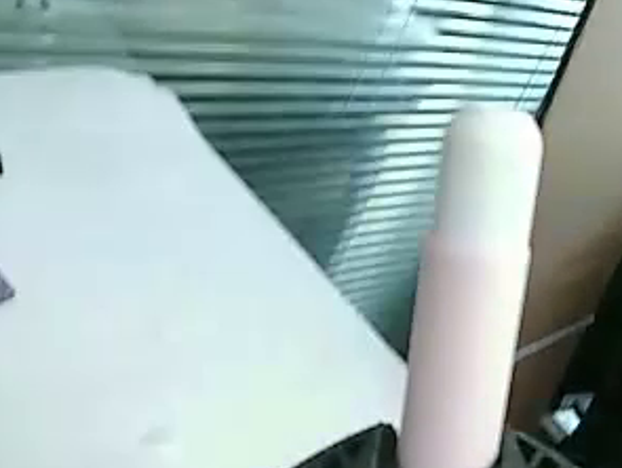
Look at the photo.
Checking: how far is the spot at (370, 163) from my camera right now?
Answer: Around 114.2 cm.
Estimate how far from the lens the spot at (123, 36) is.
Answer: Around 86.8 cm.
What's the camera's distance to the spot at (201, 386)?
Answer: Around 60.0 cm.
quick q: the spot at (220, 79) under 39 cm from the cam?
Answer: No.
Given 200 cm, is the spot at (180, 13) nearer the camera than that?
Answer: Yes.
